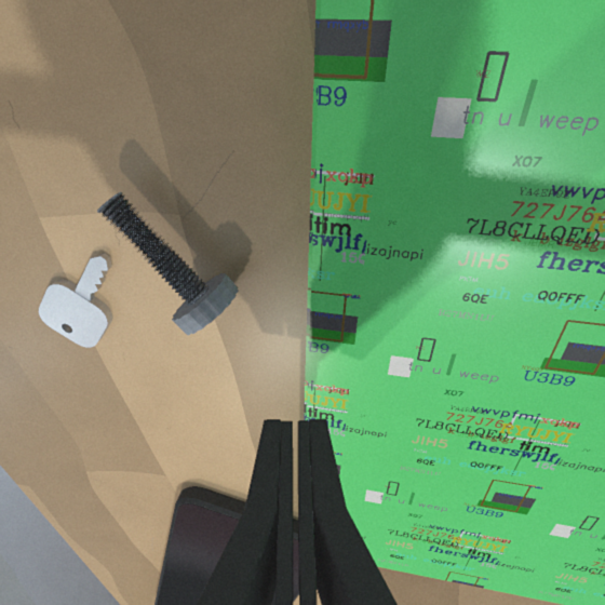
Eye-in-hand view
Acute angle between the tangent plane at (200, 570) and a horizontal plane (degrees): 0°
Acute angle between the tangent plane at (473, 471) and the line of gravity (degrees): 90°
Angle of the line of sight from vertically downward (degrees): 35°
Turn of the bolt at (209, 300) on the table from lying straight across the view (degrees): 53°
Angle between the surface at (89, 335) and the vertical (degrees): 90°
